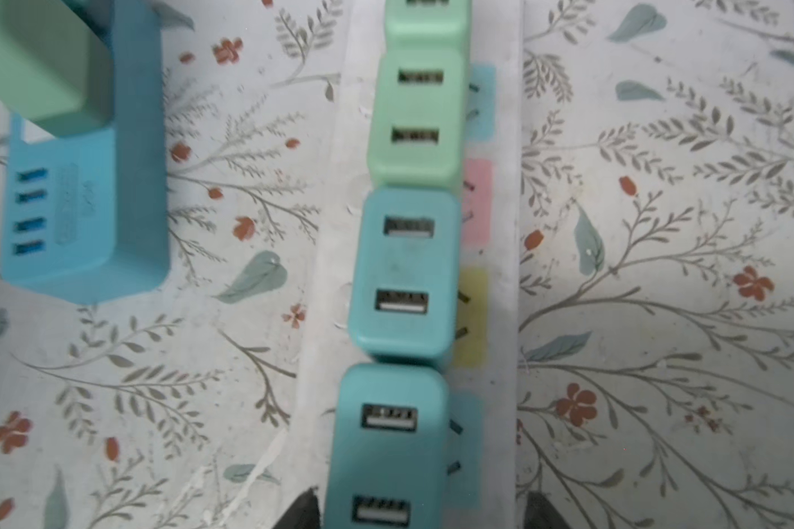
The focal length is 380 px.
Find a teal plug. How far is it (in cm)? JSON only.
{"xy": [391, 417], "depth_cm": 8.6}
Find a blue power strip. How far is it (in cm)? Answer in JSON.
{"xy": [84, 246], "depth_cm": 15.1}
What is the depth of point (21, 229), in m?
0.16
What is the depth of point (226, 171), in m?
0.19
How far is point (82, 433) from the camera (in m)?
0.17
